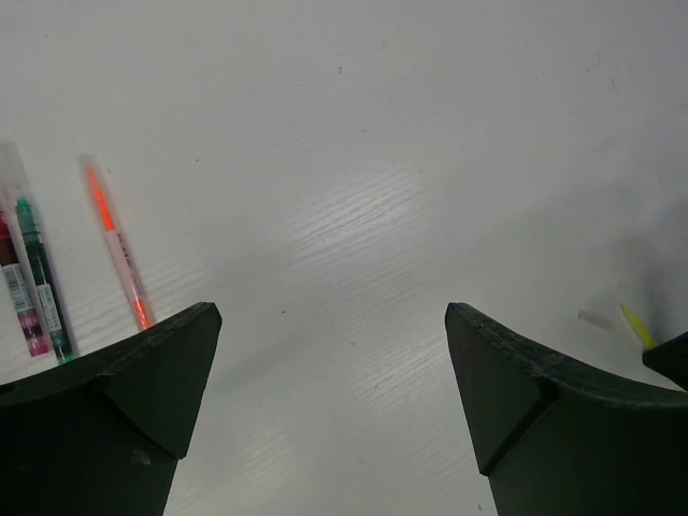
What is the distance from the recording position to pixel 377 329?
321 millimetres

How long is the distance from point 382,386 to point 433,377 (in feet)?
0.14

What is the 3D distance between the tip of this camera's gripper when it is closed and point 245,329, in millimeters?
163

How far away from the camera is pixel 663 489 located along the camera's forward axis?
0.177ft

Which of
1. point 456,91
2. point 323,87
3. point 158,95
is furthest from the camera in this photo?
point 456,91

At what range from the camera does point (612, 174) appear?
15.35 inches

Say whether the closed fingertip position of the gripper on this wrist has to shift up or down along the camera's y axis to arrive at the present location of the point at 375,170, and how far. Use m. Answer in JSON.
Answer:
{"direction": "up", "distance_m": 0.089}

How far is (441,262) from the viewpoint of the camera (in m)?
0.34

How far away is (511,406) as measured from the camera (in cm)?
9.4

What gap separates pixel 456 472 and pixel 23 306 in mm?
327

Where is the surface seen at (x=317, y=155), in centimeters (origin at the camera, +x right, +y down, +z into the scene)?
(-2.2, -8.2, 31.7)

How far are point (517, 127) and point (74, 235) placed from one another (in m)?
0.35

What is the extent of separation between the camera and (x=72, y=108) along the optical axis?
0.904ft

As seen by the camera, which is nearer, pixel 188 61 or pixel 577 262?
pixel 188 61

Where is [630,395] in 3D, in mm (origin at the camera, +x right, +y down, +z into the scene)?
(46, 21, 68)

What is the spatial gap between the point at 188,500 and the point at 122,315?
0.13 m

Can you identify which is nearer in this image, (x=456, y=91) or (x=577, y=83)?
(x=456, y=91)

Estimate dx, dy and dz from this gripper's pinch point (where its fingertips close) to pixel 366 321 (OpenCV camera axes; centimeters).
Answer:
(2.0, 2.8, 17.0)

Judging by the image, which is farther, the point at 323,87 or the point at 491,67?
the point at 491,67

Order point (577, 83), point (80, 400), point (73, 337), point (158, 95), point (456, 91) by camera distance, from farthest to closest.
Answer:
point (577, 83), point (456, 91), point (158, 95), point (73, 337), point (80, 400)

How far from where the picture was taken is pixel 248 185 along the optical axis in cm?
30.3

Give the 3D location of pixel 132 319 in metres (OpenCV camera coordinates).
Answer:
(-0.142, 0.037, 0.277)

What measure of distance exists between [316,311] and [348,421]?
8.6 cm

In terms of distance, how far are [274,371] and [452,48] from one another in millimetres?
300

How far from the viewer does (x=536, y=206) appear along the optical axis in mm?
366

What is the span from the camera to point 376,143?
33.0cm

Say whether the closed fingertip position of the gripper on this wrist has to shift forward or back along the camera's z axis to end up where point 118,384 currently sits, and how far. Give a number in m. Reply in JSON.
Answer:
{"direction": "back", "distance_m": 0.064}
